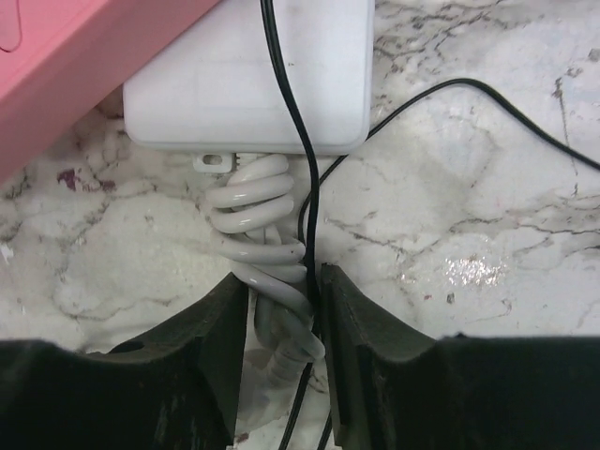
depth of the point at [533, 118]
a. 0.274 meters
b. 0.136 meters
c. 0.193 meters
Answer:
b
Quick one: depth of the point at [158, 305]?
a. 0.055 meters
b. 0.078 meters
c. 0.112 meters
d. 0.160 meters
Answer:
d
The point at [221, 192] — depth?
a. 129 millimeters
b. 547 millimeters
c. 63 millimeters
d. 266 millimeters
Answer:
a
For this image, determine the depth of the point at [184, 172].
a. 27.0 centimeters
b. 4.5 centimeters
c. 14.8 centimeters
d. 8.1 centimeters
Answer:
c
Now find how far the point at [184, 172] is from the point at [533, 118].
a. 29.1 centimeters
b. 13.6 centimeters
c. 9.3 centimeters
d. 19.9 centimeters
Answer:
b
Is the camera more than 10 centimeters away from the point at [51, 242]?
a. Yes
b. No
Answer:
a
